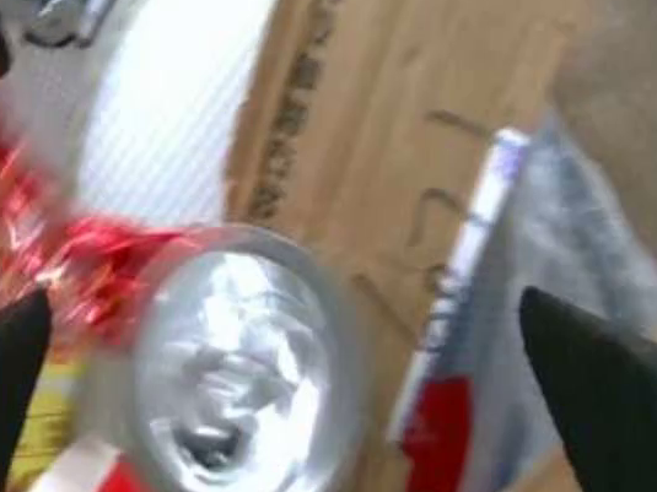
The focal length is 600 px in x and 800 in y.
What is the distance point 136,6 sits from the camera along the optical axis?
184mm

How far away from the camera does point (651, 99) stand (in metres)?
0.83

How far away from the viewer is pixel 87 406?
17.4 centimetres

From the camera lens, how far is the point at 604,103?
81.5cm

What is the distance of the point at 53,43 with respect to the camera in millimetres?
186

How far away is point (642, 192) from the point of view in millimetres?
737

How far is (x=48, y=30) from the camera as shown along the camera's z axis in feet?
0.60

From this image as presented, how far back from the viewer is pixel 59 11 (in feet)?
0.60

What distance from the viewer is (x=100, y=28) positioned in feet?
0.61
